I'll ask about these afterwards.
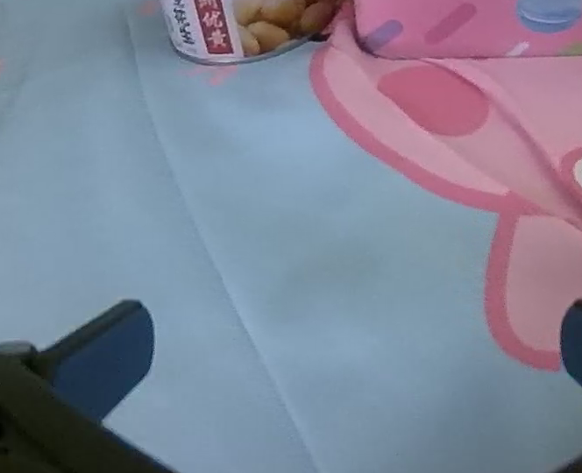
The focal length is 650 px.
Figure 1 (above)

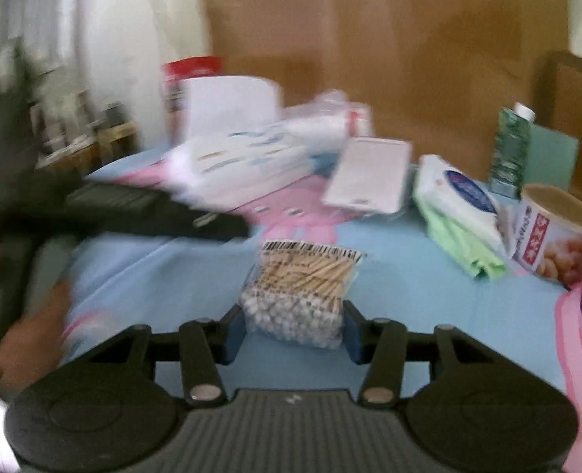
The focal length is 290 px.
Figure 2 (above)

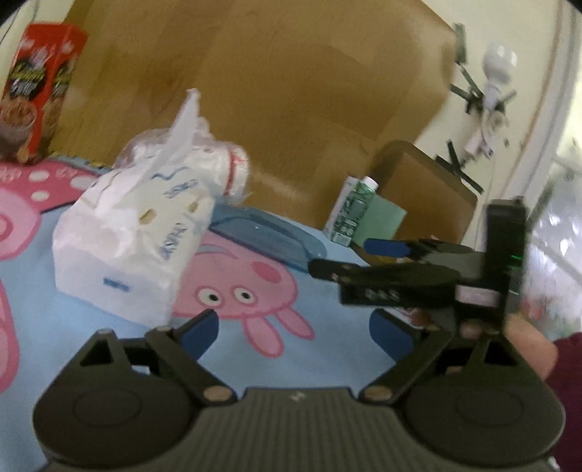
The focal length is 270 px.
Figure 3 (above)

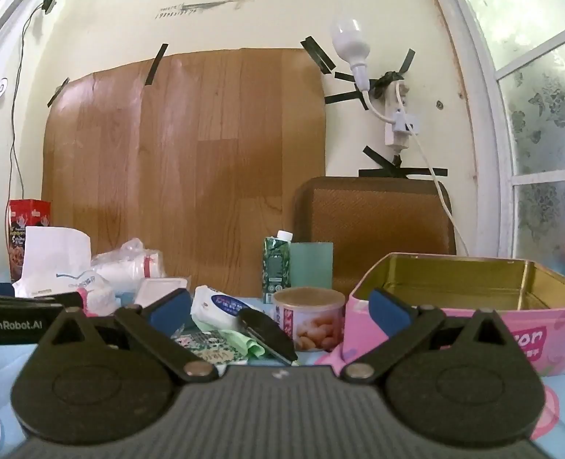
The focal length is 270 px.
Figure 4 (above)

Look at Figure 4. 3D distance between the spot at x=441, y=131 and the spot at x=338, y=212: 34.2 centimeters
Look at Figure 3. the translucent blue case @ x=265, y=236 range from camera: 30.8 centimeters
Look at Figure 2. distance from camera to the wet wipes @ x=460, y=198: 21.9 centimeters
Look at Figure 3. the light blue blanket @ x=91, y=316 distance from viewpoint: 12.5 centimeters
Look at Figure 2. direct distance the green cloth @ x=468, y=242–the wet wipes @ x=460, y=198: 4.3 centimeters
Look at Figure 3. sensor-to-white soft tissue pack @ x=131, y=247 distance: 12.1 centimeters
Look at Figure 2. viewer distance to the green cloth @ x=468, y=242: 19.7 centimeters
